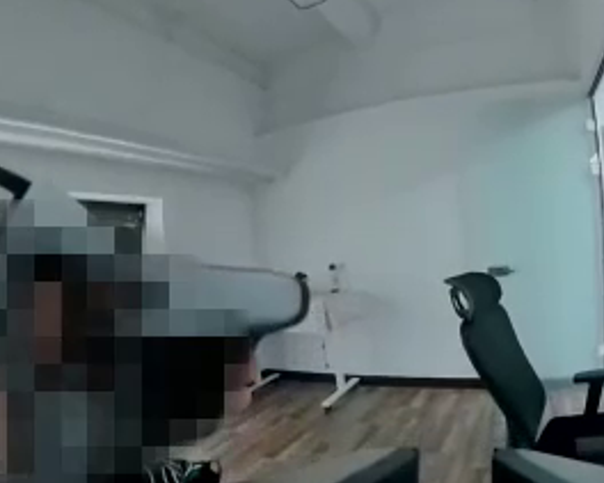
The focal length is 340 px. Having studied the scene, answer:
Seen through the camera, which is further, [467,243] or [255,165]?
[255,165]

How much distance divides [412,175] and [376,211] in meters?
0.46

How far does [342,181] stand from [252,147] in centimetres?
115.9

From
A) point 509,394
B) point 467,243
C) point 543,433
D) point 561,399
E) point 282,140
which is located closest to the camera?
point 509,394

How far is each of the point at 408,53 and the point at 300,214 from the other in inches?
71.51

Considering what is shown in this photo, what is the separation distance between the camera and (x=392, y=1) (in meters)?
2.87

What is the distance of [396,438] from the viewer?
203.6 cm

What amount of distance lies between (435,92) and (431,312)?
193.2cm

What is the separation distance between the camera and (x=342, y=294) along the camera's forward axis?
10.509 ft

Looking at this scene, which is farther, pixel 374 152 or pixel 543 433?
pixel 374 152

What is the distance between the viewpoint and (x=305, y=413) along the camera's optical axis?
9.047ft

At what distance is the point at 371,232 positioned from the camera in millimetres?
3081

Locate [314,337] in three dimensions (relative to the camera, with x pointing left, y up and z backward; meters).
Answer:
(-0.093, -0.948, -3.469)

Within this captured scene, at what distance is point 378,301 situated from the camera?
303.8 cm

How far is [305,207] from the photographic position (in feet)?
11.52

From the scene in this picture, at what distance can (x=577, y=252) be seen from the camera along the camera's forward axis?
2.03 meters

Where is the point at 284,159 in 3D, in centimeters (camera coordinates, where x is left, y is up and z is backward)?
(19.2, 83.0, -368.7)

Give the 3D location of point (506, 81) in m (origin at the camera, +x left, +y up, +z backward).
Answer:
(-1.557, 1.409, -2.407)

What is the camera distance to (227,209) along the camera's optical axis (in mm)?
3673

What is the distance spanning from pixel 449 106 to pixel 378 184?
0.92 metres

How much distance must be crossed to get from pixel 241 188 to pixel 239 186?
0.04 metres

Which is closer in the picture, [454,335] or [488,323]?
[488,323]

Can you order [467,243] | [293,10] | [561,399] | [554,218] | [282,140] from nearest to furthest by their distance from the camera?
[561,399] < [554,218] < [467,243] < [293,10] < [282,140]
